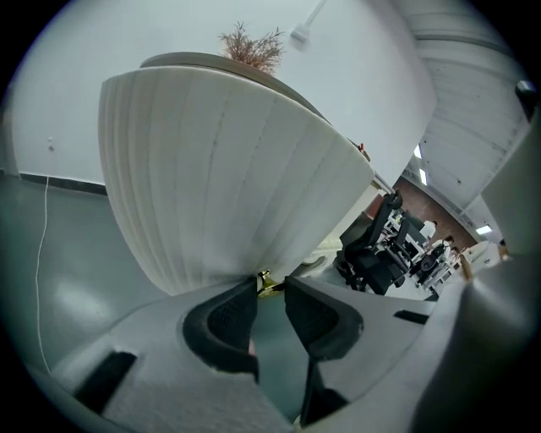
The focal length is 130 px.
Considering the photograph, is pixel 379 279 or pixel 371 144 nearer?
pixel 379 279

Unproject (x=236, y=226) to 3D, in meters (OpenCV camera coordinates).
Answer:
(-0.024, 0.007, 0.083)

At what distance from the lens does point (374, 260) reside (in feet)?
3.532

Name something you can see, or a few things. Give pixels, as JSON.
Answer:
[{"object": "gold handle", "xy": [269, 284]}]

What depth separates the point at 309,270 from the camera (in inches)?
27.42

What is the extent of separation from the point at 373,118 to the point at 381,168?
63.2cm

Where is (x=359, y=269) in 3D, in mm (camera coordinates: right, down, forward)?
(822, 504, 1003)

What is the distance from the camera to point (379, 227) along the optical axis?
3.282 feet

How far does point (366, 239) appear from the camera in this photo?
100.2cm

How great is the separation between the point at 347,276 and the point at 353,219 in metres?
0.870

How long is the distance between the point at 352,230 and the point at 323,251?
1.479 meters

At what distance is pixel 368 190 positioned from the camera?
59.1 cm

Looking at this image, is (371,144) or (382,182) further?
(371,144)

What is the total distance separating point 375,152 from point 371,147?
0.345 ft

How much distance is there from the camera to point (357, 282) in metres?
1.157

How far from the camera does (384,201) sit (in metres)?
0.876

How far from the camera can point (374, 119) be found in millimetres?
752
